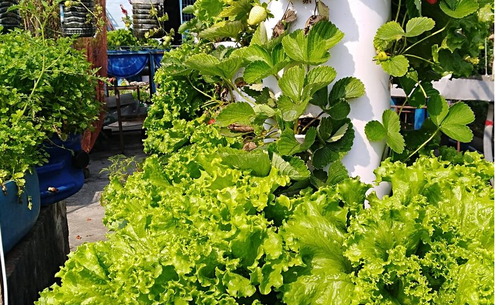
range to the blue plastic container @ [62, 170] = 333 centimeters
